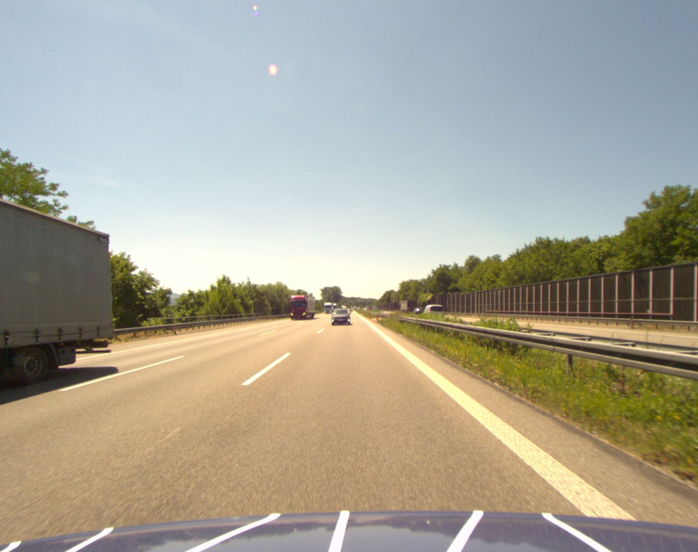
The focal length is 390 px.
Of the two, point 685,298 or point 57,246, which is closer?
point 57,246

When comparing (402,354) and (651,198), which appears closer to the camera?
(402,354)

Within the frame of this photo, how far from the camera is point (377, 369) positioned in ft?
33.2

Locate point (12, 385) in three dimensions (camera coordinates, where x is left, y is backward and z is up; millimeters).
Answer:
(8274, -9363, -2720)

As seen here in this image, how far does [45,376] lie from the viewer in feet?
29.8

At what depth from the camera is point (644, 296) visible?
32.0 metres

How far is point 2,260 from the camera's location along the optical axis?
27.1ft

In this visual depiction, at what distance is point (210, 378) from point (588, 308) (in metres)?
40.7

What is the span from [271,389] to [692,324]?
30022 millimetres

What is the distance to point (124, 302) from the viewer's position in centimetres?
2991

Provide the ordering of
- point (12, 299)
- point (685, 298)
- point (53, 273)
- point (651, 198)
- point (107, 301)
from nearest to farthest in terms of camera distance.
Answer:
point (12, 299) < point (53, 273) < point (107, 301) < point (685, 298) < point (651, 198)

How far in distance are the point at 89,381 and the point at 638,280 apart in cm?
3849

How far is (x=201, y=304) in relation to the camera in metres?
58.0

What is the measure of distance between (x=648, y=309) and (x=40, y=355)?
38.5 meters

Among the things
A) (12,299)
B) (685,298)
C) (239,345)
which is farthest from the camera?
(685,298)

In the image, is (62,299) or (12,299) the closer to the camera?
(12,299)

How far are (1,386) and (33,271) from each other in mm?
2643

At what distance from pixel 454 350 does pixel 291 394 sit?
24.5 ft

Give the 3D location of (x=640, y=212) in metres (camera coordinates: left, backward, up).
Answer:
(-25.06, -34.89, 5.27)

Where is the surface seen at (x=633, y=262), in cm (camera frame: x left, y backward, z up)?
(-2369, -3330, 96)

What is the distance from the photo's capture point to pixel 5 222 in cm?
848

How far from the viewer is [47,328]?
30.3ft

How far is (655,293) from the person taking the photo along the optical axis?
31071 mm
